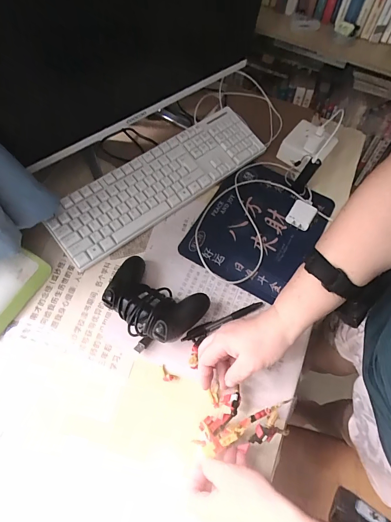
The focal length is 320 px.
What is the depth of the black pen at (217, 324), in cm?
49.6
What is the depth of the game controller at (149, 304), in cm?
46.5
